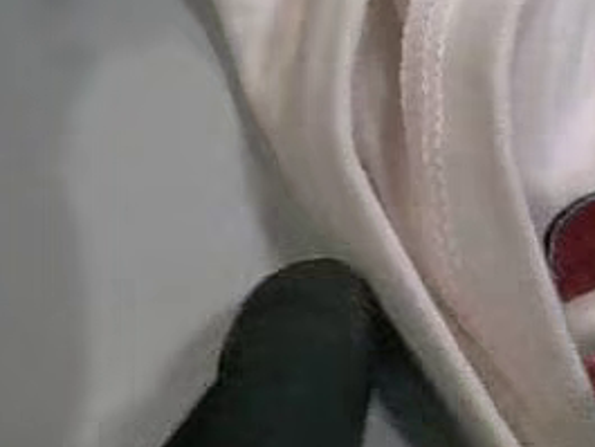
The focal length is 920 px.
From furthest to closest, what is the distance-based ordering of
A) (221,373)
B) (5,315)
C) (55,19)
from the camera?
(55,19), (5,315), (221,373)

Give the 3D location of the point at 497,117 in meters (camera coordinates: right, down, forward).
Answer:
(0.022, -0.012, 0.101)

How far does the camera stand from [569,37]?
113 mm

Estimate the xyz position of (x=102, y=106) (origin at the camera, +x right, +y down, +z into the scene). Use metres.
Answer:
(-0.027, -0.016, 0.135)

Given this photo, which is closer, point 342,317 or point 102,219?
point 342,317

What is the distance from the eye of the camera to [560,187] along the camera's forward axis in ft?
0.352

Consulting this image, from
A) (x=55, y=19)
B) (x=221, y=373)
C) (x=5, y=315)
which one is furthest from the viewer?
(x=55, y=19)

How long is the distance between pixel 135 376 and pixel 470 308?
0.040 metres

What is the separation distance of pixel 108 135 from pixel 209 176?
0.017 meters

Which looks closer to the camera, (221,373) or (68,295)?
(221,373)

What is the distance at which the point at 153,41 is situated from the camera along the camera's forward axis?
0.142 meters

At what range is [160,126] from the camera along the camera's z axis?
0.433ft

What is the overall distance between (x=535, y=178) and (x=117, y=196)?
0.055 m

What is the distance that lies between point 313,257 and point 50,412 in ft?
0.115

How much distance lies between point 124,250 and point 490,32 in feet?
0.174

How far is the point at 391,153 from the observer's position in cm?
11.2

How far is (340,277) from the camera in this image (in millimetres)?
103

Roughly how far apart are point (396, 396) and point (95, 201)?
0.049 m

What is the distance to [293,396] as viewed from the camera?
0.079 m

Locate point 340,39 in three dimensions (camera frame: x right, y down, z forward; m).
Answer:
(0.006, -0.023, 0.117)

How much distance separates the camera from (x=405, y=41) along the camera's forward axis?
0.113 m

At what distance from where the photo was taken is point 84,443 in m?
0.107
